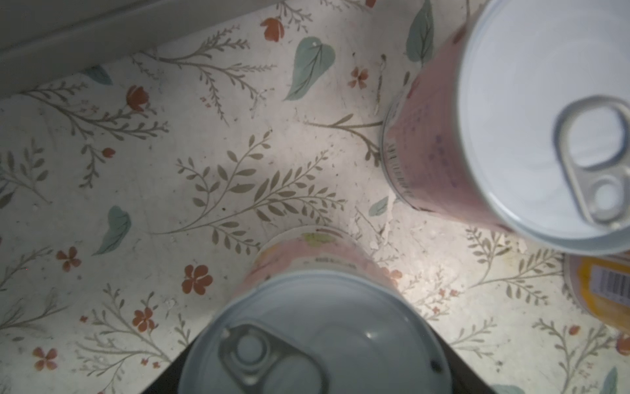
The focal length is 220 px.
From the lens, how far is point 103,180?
4.57 inches

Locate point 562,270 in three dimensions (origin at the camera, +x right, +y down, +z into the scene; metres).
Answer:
(0.139, 0.038, 0.124)

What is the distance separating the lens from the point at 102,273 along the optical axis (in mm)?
119

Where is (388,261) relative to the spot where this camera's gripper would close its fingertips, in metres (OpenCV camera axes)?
(0.041, -0.018, 0.028)

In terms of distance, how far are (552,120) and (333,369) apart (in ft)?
0.284

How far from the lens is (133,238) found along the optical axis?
0.118 m

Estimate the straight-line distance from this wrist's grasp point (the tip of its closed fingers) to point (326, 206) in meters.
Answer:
0.053

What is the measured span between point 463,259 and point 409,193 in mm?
55

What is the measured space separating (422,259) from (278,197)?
0.085m

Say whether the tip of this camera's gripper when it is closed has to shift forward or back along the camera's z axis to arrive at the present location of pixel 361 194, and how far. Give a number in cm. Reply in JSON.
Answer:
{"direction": "forward", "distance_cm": 2.5}

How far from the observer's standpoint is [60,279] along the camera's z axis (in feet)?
0.390

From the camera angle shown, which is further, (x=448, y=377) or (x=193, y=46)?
(x=193, y=46)

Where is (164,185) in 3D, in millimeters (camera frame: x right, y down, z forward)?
(-80, -6, 117)

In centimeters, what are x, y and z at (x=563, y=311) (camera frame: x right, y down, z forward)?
(14.1, 6.1, 12.5)

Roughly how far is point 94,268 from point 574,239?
0.201m

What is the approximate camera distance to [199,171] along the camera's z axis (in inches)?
4.60

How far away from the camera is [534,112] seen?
0.059 meters

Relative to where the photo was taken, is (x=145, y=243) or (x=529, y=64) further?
(x=145, y=243)

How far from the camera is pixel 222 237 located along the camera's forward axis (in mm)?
119

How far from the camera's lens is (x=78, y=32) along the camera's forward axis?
9.3cm

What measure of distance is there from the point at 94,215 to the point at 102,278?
32mm

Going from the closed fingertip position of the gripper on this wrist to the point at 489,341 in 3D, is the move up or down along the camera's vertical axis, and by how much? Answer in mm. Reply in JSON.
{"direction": "down", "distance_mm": 26}

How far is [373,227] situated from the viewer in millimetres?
120

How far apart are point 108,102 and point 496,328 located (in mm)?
239
